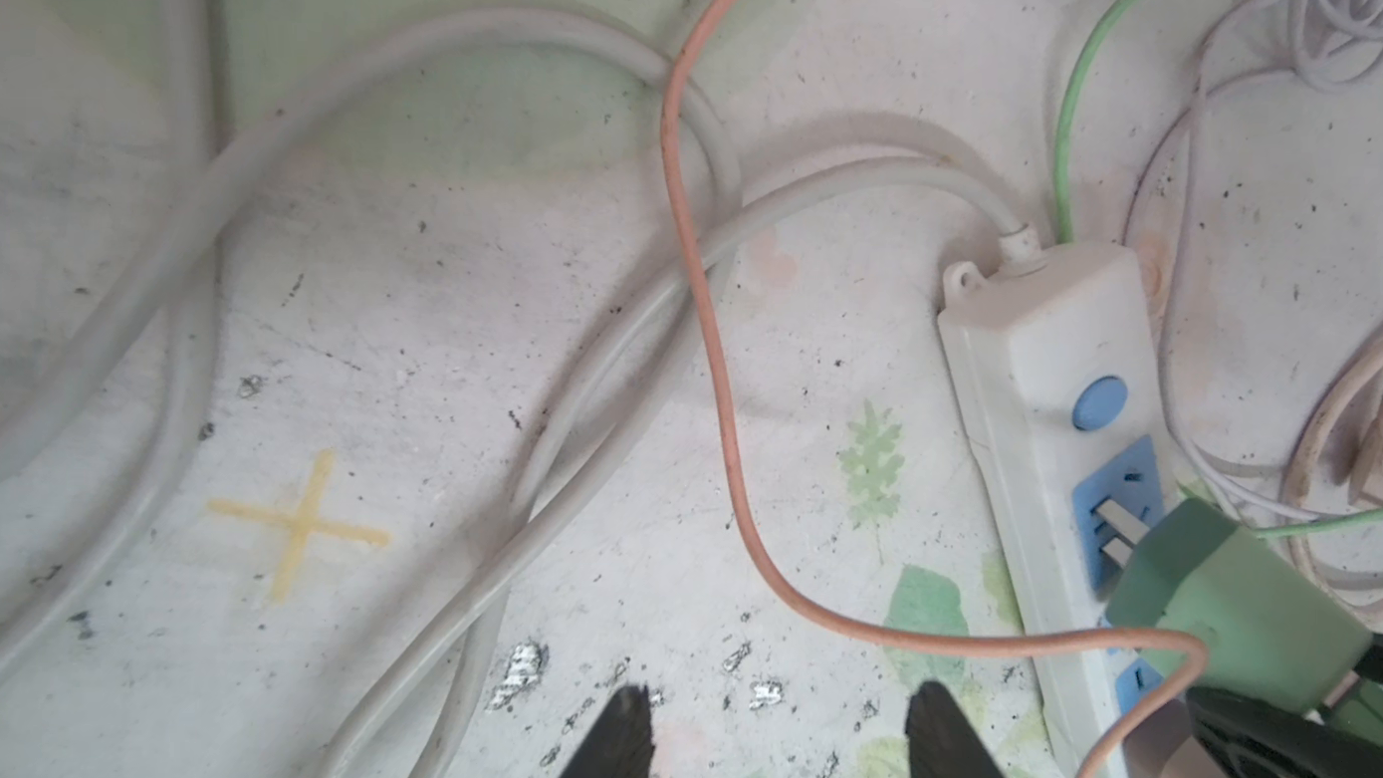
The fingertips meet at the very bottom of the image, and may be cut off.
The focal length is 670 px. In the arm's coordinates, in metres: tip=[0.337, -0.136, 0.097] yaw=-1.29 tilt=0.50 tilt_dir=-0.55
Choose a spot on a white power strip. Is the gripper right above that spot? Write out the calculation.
White power strip: at (1041, 328)
Going straight down, the gripper lands at: (649, 513)
Offset right in the image ≈ 0.098 m
Offset up in the image ≈ 0.044 m
Image right, in the arm's axes = (cos(yaw), sin(yaw)) = (cos(-1.29), sin(-1.29)) = (0.277, -0.961)
Image up, in the arm's axes = (-sin(yaw), cos(yaw)) = (0.961, 0.277)
Move = offset right × image right + offset up × image up = 0.098 × (0.277, -0.961) + 0.044 × (0.961, 0.277) = (0.069, -0.082) m
Goal = tip + move = (0.337, -0.136) + (0.069, -0.082) = (0.406, -0.218) m
Distance to move = √(0.069² + (-0.082)²) = 0.107 m
Lined up (within 0.02 m)? 0.107 ≥ 0.02, so no
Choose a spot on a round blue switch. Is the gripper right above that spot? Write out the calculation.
Round blue switch: at (1101, 402)
Going straight down, the gripper lands at: (649, 513)
Offset right in the image ≈ 0.120 m
Offset up in the image ≈ 0.024 m
Image right, in the arm's axes = (cos(yaw), sin(yaw)) = (cos(-1.29), sin(-1.29)) = (0.277, -0.961)
Image up, in the arm's axes = (-sin(yaw), cos(yaw)) = (0.961, 0.277)
Move = offset right × image right + offset up × image up = 0.120 × (0.277, -0.961) + 0.024 × (0.961, 0.277) = (0.056, -0.109) m
Goal = tip + move = (0.337, -0.136) + (0.056, -0.109) = (0.393, -0.245) m
Distance to move = √(0.056² + (-0.109)²) = 0.123 m
Lined up (within 0.02 m)? 0.123 ≥ 0.02, so no
